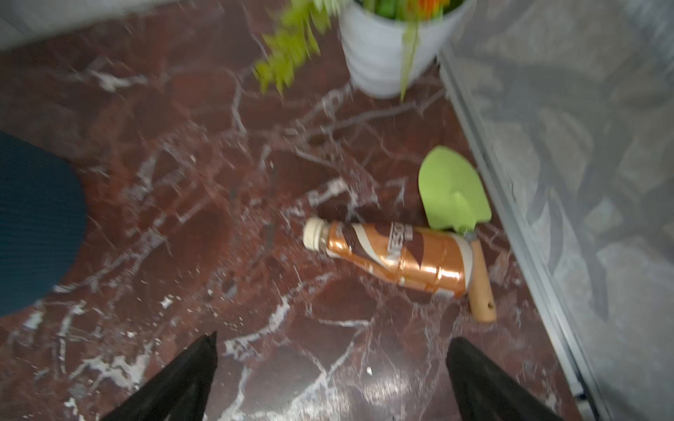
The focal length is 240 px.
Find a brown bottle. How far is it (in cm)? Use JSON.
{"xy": [422, 259], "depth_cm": 22.0}
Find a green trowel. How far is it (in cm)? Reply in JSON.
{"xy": [455, 200], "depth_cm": 27.2}
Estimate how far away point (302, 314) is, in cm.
27.0
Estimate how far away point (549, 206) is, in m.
0.28
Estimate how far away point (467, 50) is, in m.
0.33
